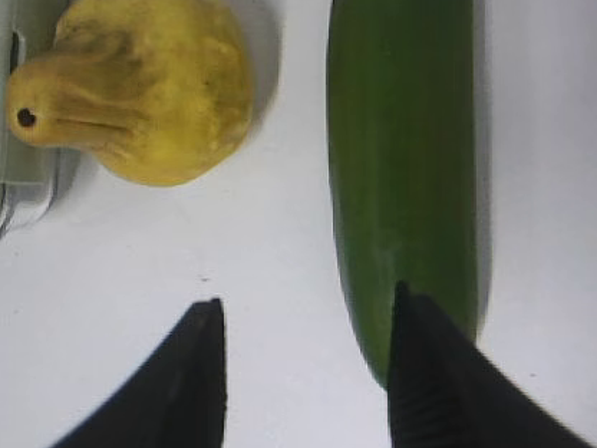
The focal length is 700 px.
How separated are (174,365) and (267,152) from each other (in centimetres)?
18.0

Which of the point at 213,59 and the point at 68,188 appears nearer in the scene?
the point at 213,59

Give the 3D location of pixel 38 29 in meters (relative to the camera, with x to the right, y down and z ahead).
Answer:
(-0.090, -0.067, 0.244)

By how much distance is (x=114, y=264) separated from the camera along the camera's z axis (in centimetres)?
29.1

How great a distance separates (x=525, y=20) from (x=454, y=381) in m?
0.180

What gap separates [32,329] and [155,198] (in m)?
0.080

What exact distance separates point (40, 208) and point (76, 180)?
2.1cm

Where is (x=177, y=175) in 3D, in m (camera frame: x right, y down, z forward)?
(-0.041, -0.016, 0.240)

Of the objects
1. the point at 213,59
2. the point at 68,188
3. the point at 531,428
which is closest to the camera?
the point at 531,428

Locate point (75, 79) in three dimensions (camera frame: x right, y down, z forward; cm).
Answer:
(-6.3, -4.1, 19.9)

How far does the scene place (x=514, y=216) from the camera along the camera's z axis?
24.0 cm

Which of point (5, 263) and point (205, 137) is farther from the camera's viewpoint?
point (5, 263)

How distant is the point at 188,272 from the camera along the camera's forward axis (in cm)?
28.0

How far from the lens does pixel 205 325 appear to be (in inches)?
4.12

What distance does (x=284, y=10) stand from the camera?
0.262 m

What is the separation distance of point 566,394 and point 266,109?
0.146 metres

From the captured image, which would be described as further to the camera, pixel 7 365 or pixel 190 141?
pixel 7 365

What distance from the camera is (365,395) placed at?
0.853 feet

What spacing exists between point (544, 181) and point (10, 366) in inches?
9.09

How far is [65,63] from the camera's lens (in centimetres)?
20.0

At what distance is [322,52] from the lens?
0.259 metres

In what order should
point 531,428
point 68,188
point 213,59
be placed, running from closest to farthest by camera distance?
point 531,428
point 213,59
point 68,188

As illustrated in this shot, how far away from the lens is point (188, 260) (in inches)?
11.03
